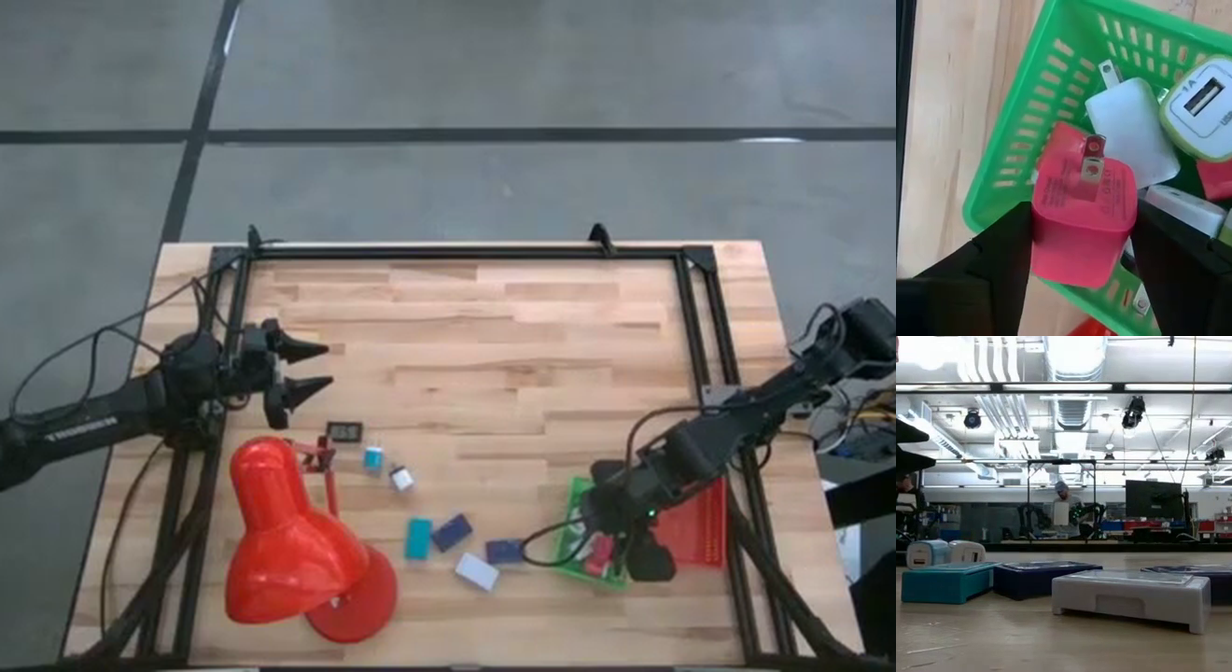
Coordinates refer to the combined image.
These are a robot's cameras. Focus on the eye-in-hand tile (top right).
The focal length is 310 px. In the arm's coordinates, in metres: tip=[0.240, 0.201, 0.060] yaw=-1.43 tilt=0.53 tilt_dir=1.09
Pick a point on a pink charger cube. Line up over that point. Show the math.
Pink charger cube: pixel (1083, 210)
Going straight down, the gripper lands at: (1089, 217)
Gap right in the image ≈ 0.004 m
Gap up in the image ≈ 0.006 m
Image right, in the arm's axes = (cos(yaw), sin(yaw)) = (cos(-1.43), sin(-1.43)) = (0.140, -0.990)
Image up, in the arm's axes = (-sin(yaw), cos(yaw)) = (0.990, 0.140)
Move = gap right * image right + gap up * image up = 0.004 * (0.140, -0.990) + 0.006 * (0.990, 0.140) = (0.006, -0.003) m
Target = tip + move = (0.240, 0.201) + (0.006, -0.003) = (0.246, 0.198) m
Distance to move = sqrt(0.006^2 + (-0.003)^2) = 0.007 m
Lined up before the move (within 0.02 m)? 0.007 < 0.02, so yes
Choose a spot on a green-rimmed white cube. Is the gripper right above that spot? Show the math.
Green-rimmed white cube: pixel (1220, 98)
Going straight down, the gripper lands at: (1089, 217)
Gap right in the image ≈ 0.041 m
Gap up in the image ≈ 0.043 m
Image right, in the arm's axes = (cos(yaw), sin(yaw)) = (cos(-1.43), sin(-1.43)) = (0.140, -0.990)
Image up, in the arm's axes = (-sin(yaw), cos(yaw)) = (0.990, 0.140)
Move = gap right * image right + gap up * image up = 0.041 * (0.140, -0.990) + 0.043 * (0.990, 0.140) = (0.048, -0.035) m
Target = tip + move = (0.240, 0.201) + (0.048, -0.035) = (0.288, 0.166) m
Distance to move = sqrt(0.048^2 + (-0.035)^2) = 0.059 m
Lined up (within 0.02 m)? 0.059 >= 0.02, so no
